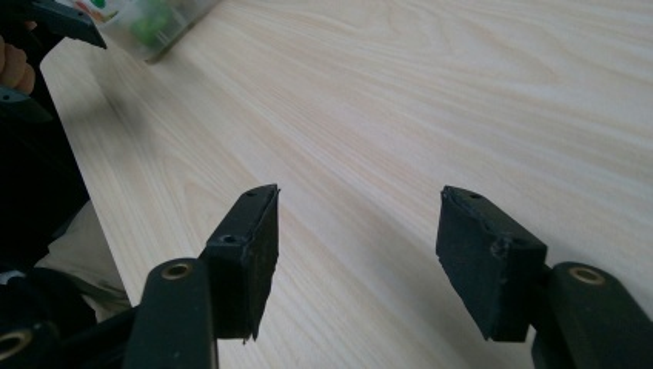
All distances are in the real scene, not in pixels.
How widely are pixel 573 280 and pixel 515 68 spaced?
13.6 centimetres

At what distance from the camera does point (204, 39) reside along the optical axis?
0.315 metres

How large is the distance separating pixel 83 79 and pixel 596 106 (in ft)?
1.569

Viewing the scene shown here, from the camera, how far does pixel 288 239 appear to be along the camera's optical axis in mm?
176

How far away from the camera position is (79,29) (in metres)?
0.227

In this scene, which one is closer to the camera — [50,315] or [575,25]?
[575,25]

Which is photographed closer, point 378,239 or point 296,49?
point 378,239

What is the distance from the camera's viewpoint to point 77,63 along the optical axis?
42.2cm

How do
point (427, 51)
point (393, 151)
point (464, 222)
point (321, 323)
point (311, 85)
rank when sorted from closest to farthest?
1. point (464, 222)
2. point (321, 323)
3. point (393, 151)
4. point (427, 51)
5. point (311, 85)

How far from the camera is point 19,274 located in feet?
1.174

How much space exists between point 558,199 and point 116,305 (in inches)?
15.58

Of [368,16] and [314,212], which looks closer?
[314,212]

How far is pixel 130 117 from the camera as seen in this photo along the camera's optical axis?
1.006ft

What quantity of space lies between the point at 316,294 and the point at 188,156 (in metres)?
0.149

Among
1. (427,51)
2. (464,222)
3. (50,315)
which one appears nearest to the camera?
(464,222)

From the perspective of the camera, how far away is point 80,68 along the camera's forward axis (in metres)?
0.408

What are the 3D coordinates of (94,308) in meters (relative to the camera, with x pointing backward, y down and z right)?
(-0.338, 0.126, -0.236)

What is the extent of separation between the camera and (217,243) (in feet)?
0.230

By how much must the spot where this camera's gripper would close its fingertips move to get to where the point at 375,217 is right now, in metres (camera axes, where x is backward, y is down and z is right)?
(-0.049, 0.009, 0.015)

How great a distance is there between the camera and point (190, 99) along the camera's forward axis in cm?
27.8

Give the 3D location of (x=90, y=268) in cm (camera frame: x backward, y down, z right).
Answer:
(-36.8, 9.3, -26.2)

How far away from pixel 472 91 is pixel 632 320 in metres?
0.138

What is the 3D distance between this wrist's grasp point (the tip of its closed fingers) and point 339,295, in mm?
59

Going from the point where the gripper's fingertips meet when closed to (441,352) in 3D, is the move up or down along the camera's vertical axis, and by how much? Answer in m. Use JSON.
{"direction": "down", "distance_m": 0.057}

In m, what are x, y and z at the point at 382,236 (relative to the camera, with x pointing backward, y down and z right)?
(-0.155, 0.024, 0.026)

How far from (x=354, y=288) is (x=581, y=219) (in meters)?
0.093

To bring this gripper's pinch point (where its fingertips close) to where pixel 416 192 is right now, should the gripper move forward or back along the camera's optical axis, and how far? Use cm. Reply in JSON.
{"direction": "forward", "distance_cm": 4.6}
